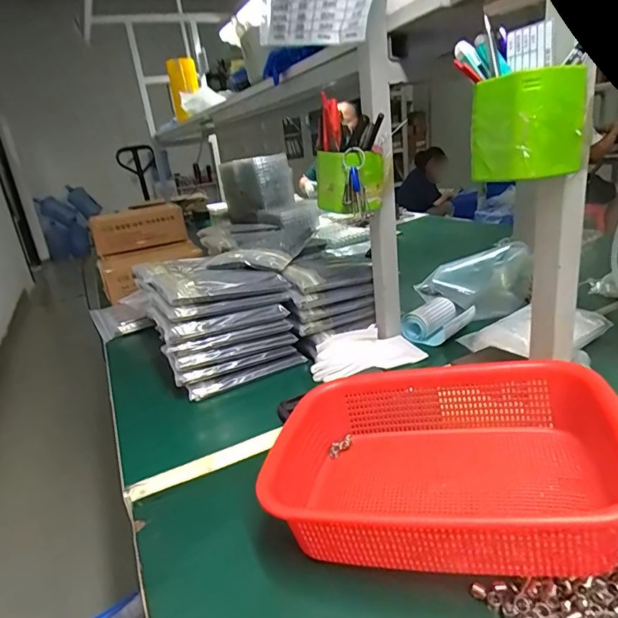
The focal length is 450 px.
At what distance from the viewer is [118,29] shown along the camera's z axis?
85.17 inches

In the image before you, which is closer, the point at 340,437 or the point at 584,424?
the point at 584,424

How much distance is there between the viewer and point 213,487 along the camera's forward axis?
0.482 m

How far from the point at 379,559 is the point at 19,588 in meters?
2.248

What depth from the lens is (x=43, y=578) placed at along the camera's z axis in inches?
76.94

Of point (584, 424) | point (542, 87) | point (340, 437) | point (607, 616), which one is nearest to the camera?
point (607, 616)

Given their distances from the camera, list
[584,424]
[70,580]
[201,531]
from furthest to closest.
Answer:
1. [70,580]
2. [201,531]
3. [584,424]

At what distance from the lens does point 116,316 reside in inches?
42.98

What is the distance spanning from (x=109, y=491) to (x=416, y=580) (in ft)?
6.816

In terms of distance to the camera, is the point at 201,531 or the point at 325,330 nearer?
the point at 201,531

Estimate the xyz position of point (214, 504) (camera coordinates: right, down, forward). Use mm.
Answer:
(-95, 197, 459)

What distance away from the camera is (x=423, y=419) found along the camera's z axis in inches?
19.72

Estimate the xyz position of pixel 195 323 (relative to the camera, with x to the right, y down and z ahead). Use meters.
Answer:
(-0.166, 0.021, 0.667)

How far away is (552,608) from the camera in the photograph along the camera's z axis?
1.024 feet

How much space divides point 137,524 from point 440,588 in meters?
0.287

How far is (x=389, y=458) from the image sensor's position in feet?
1.623

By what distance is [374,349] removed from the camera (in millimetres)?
740

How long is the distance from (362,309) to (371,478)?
0.345 metres

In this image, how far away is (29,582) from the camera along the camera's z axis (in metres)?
1.936

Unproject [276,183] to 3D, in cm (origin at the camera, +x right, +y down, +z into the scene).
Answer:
(-16.2, -62.2, 225.1)

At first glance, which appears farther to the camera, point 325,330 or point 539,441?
point 325,330

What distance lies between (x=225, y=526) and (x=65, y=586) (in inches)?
82.72

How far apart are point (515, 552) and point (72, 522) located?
223.2cm
